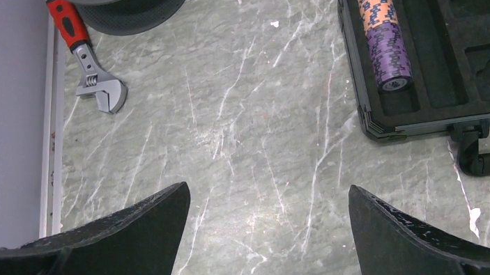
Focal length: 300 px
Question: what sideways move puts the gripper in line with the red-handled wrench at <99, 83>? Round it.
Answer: 10 inches to the left.

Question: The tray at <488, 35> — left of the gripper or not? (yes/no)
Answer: No.

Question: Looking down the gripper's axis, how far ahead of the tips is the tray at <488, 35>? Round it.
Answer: About 9 inches.

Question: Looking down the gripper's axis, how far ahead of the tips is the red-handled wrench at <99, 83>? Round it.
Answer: About 10 inches.

